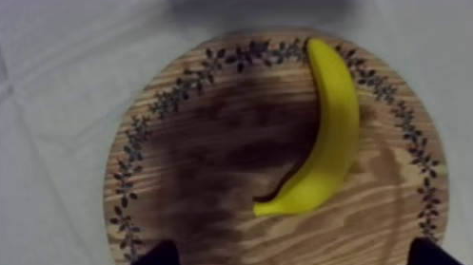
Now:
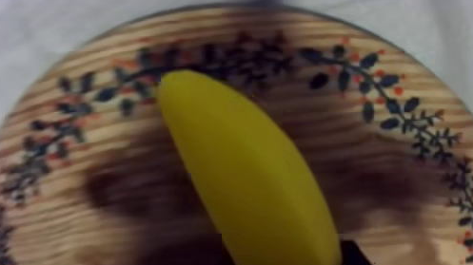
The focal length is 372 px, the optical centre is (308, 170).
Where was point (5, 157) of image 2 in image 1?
[160, 88]
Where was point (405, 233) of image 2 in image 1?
[375, 143]
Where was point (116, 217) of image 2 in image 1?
[222, 126]
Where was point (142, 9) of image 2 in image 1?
[248, 24]
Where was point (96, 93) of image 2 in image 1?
[225, 59]
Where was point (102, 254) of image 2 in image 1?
[207, 150]
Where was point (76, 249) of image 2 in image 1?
[190, 148]
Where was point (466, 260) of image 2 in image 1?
[412, 162]
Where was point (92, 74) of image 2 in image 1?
[224, 50]
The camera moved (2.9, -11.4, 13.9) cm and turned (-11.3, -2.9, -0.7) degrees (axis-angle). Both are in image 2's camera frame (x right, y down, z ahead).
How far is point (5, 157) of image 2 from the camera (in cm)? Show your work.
Same point in image 1: (160, 88)
Lens distortion: too large to triangulate
Estimated depth ~ 12.2 cm
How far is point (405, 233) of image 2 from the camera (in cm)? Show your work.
Same point in image 1: (375, 143)
Lens distortion: small
Without the rotation = (375, 143) rotated by (11.3, 2.9, 0.7) degrees = (398, 67)
Shift in y = 67 - 233 = -166 px
Pixels from centre = 67 - 170 = -103 px
Depth = (focal length * move down - pixels from centre * move ahead) / shift = (372 * (-11.4) - (-103) * 13.9) / (-166) = (-4240.8 - (-1431.7)) / (-166) = -2809.1 / (-166) = 16.9 cm
